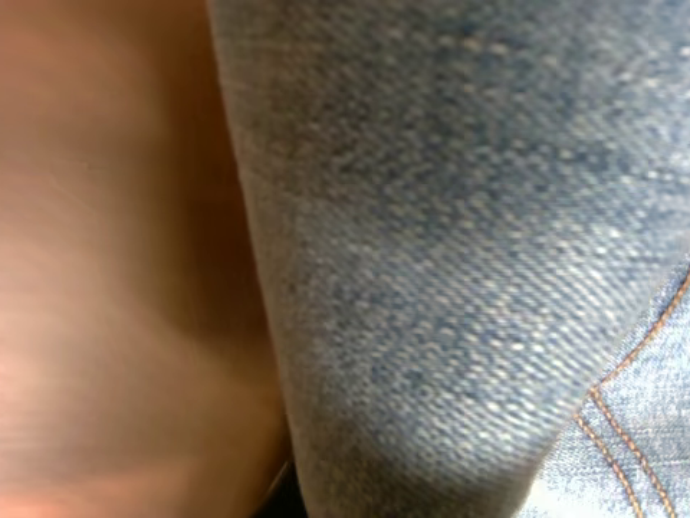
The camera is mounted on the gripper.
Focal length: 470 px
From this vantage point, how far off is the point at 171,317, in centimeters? 10.3 cm.
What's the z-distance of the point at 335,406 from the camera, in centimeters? 6.9 cm.
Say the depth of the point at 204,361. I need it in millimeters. 109 mm.
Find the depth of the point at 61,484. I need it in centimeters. 10.9 cm.
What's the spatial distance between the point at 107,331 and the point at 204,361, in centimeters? 2.2 cm.
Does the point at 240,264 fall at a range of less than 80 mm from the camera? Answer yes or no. No.
